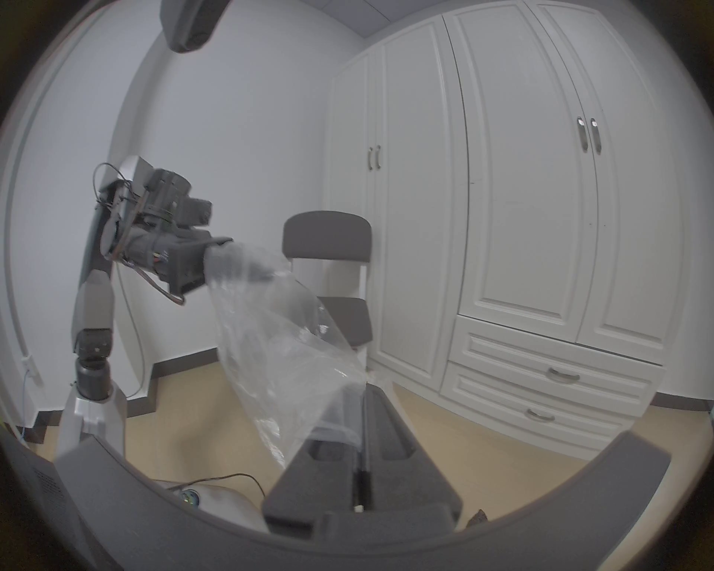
**Question:** The surface at (332, 207) closer than 160 cm to the lens?
[A] No
[B] Yes
**Answer:** B

**Question:** I want the depth gap: how far behind the surface at (509, 251) is the surface at (377, 365)?
[A] 48.7 cm
[B] 22.7 cm
**Answer:** A

**Question:** What is the distance between the camera and the surface at (338, 314)?
[A] 42.1 cm
[B] 63.1 cm
**Answer:** B

